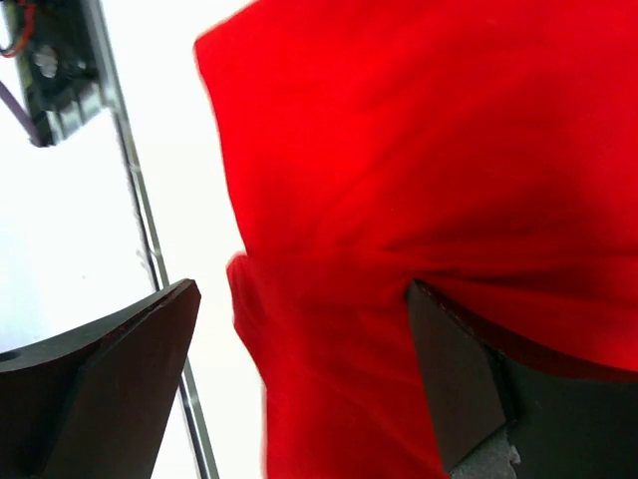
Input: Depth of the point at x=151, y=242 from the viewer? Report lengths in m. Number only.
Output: 0.237
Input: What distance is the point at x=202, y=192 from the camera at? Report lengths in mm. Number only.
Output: 206
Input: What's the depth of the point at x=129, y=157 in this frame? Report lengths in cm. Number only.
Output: 23.7
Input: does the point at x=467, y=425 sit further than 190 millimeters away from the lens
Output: no
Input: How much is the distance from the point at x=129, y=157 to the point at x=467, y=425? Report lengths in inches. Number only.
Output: 9.1
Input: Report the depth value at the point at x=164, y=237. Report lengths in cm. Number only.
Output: 23.1
